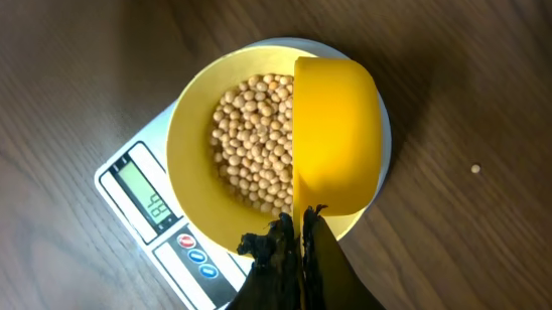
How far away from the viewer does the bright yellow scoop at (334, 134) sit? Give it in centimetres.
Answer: 10.6 centimetres
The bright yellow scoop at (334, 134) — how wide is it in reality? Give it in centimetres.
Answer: 3.1 centimetres
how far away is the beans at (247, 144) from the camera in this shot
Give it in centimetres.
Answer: 21.2 centimetres
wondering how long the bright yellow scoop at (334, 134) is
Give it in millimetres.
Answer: 56 millimetres
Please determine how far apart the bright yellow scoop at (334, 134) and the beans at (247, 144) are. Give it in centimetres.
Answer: 11.5 centimetres
